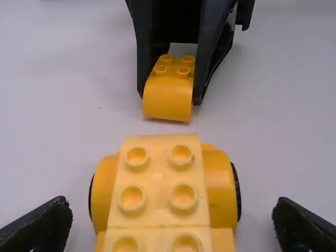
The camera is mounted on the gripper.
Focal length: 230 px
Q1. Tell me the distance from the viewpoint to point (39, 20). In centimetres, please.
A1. 32.6 centimetres

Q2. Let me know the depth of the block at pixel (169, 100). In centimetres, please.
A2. 14.8 centimetres

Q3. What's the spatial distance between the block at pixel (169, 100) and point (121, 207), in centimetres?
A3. 8.7 centimetres

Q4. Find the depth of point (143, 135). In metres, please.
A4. 0.100 metres

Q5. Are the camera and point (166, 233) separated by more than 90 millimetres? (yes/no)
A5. no

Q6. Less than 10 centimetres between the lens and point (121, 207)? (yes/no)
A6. yes

